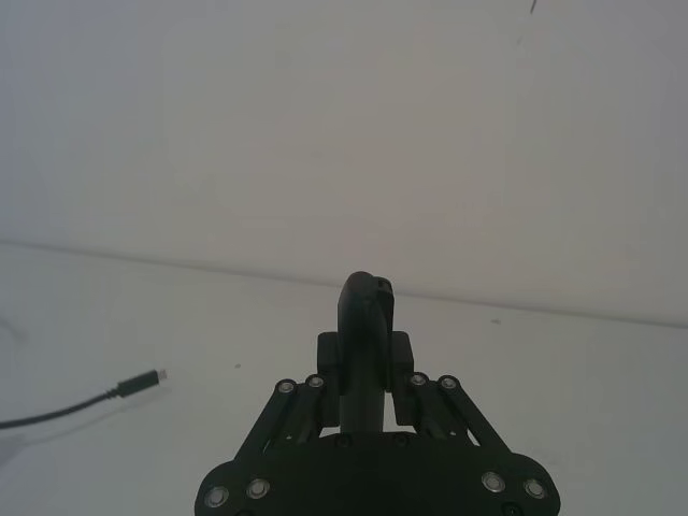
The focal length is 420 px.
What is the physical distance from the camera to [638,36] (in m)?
0.428

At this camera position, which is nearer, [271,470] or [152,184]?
[271,470]

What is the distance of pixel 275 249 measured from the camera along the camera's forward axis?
2.076 feet

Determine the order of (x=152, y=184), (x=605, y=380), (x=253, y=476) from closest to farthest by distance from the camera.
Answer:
(x=253, y=476), (x=605, y=380), (x=152, y=184)

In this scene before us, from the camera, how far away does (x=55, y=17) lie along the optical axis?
0.513 m

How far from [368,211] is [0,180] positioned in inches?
22.00

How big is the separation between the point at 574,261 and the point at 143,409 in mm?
547

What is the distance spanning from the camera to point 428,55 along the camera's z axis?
468 mm

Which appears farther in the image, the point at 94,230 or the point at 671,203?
the point at 94,230

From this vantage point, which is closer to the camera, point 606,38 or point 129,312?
point 606,38

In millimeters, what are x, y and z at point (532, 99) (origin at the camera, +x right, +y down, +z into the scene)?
(210, -179, 472)

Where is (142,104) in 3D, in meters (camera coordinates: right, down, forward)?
(-0.269, -0.202, 0.553)

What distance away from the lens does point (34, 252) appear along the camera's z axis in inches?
25.48

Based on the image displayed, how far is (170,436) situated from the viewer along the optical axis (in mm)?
391

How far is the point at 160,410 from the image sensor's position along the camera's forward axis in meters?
0.416

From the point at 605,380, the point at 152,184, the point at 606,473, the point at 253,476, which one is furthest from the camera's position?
the point at 152,184

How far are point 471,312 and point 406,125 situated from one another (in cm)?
26.3

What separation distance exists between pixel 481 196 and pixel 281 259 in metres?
0.300

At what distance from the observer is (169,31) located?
502 mm

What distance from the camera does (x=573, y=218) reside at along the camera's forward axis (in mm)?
533

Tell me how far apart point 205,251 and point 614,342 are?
23.02 inches

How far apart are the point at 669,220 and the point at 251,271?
568 millimetres

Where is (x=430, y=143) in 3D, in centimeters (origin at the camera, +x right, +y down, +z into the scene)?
(10.3, -14.0, 51.6)
